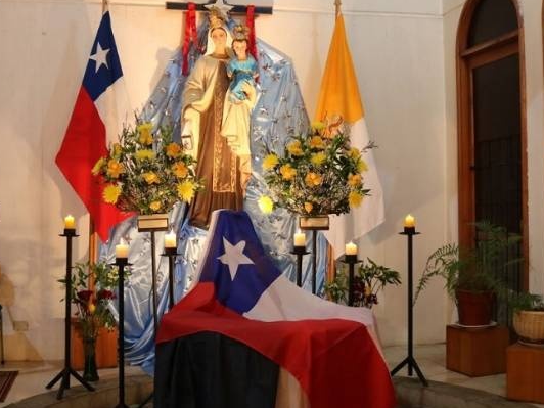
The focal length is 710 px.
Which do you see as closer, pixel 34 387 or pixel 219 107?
pixel 34 387

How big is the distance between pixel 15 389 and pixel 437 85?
4.41 meters

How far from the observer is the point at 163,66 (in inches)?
238

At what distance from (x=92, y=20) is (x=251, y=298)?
10.1ft

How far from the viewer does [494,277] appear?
5515 millimetres

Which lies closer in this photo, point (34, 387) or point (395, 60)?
point (34, 387)

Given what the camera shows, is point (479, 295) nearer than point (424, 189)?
Yes

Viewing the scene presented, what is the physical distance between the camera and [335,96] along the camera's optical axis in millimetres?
6054

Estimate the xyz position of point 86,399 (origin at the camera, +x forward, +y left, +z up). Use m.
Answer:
(4.54, 1.21, -1.27)

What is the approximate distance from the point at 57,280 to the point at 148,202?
1416 mm

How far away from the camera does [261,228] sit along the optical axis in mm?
6160

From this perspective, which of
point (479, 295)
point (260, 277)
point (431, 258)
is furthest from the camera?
point (431, 258)

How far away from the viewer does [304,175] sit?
198 inches

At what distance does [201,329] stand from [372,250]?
3236 mm

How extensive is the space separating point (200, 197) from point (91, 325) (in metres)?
1.49

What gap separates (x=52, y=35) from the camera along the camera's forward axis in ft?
19.1

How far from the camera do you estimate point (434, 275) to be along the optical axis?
6437 mm

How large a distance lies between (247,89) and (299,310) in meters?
2.37

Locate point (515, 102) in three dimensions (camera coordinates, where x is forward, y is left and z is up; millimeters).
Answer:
(5749, -1917, 797)

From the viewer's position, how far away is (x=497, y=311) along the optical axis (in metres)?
5.95

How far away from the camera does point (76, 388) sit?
4.69 meters

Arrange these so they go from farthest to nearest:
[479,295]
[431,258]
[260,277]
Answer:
[431,258]
[479,295]
[260,277]

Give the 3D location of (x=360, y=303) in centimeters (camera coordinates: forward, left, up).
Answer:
(517, -64, -72)
